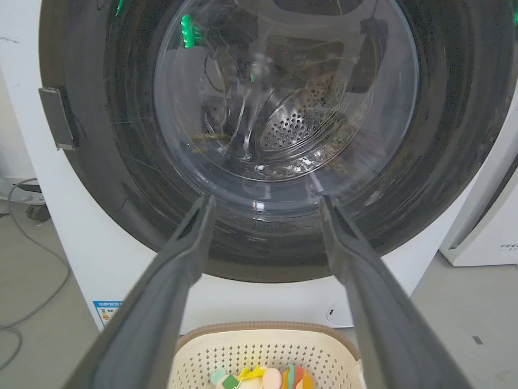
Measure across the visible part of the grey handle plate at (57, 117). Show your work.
Real size ≈ 6.1 cm
Edges: (48, 87), (68, 150)
Size in pixels = √((68 − 48)² + (150 − 87)²) = 66 px
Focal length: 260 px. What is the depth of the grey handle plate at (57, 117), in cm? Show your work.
Depth = focal length × real size ÷ size in pixels = 260 × 6.1 ÷ 66 = 24.0 cm
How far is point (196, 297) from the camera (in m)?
0.453
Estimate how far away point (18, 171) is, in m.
0.843
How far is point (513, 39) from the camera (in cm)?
24.1
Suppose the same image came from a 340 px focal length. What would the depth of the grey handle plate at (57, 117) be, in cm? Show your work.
Depth = focal length × real size ÷ size in pixels = 340 × 6.1 ÷ 66 = 31.4 cm
